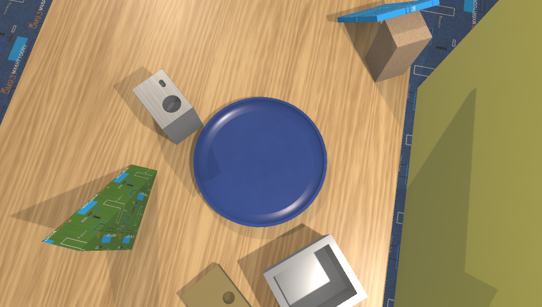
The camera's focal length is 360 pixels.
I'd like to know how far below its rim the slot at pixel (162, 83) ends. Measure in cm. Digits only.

0.8

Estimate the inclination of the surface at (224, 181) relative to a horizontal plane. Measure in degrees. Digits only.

0

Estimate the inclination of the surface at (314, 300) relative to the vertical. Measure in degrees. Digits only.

90

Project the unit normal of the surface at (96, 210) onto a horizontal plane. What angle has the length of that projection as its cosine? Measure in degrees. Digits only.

40

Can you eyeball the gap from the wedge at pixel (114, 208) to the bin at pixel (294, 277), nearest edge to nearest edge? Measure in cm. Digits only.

18.1

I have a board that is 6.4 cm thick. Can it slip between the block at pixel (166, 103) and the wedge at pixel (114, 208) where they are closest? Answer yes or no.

no

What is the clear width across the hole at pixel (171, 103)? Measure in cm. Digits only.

2.4

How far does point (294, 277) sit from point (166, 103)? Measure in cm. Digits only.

28.5

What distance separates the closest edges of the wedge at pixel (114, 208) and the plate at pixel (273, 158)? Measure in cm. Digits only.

5.6

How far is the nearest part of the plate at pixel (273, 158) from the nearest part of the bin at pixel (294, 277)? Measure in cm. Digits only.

3.9

